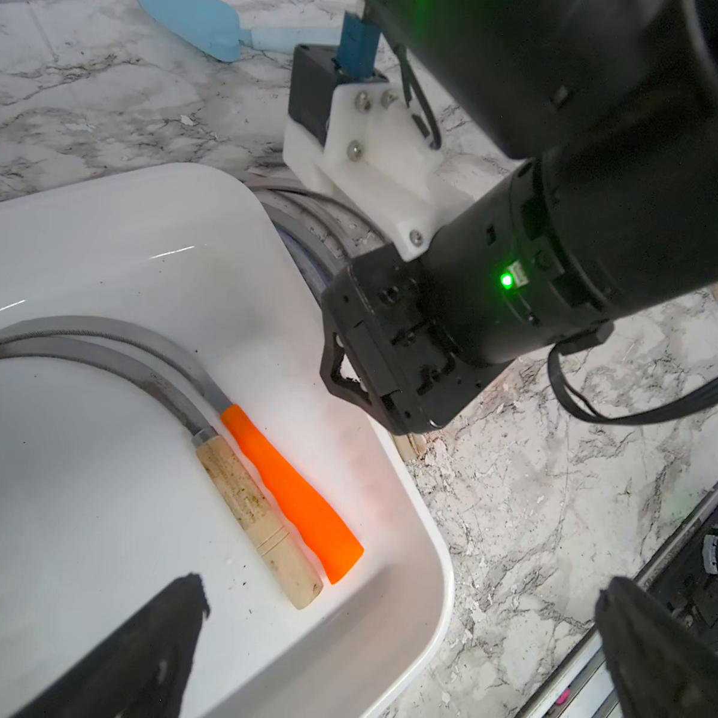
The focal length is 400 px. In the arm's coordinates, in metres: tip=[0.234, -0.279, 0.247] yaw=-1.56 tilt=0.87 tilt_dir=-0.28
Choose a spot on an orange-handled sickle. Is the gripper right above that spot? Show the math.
Orange-handled sickle: pixel (326, 534)
Spot straight below the gripper: (297, 545)
Error right in the image ~ 0.021 m
Error up in the image ~ 0.007 m
Image right, in the arm's axes = (cos(yaw), sin(yaw)) = (cos(-1.56), sin(-1.56)) = (0.011, -1.000)
Image up, in the arm's axes = (-sin(yaw), cos(yaw)) = (1.000, 0.011)
Move = error right * image right + error up * image up = 0.021 * (0.011, -1.000) + 0.007 * (1.000, 0.011) = (0.007, -0.021) m
Target = tip + move = (0.234, -0.279) + (0.007, -0.021) = (0.241, -0.300) m
Length of the move = sqrt(0.007**2 + (-0.021)**2) = 0.022 m
Lined up (within 0.02 m)? 0.022 >= 0.02, so no
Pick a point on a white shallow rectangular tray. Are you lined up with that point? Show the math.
White shallow rectangular tray: pixel (27, 502)
Spot straight below the gripper: (297, 545)
Error right in the image ~ -0.173 m
Error up in the image ~ 0.028 m
Image right, in the arm's axes = (cos(yaw), sin(yaw)) = (cos(-1.56), sin(-1.56)) = (0.011, -1.000)
Image up, in the arm's axes = (-sin(yaw), cos(yaw)) = (1.000, 0.011)
Move = error right * image right + error up * image up = -0.173 * (0.011, -1.000) + 0.028 * (1.000, 0.011) = (0.026, 0.173) m
Target = tip + move = (0.234, -0.279) + (0.026, 0.173) = (0.260, -0.106) m
Length of the move = sqrt(0.026**2 + 0.173**2) = 0.175 m
Lined up (within 0.02 m)? 0.175 >= 0.02, so no
